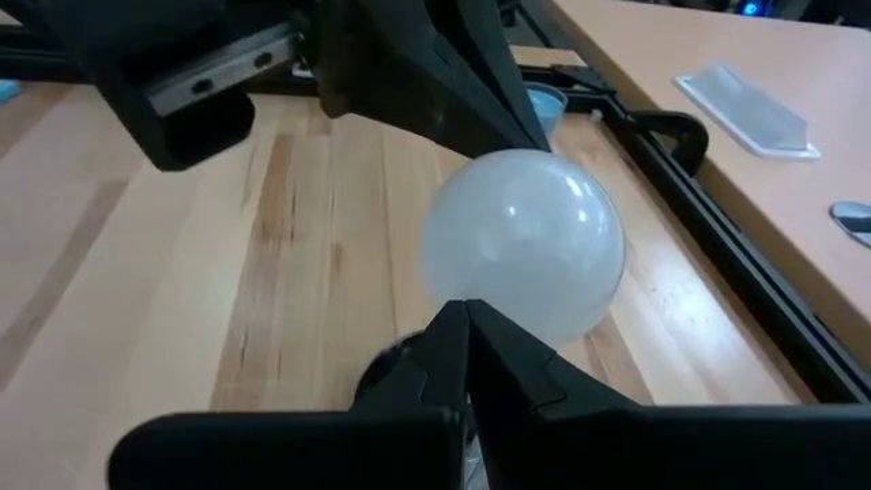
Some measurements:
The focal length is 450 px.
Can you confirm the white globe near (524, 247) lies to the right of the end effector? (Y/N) Y
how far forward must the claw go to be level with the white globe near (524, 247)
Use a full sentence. In the pointing direction, the distance still to close between the jaws and the white globe near (524, 247) is 0.6in.
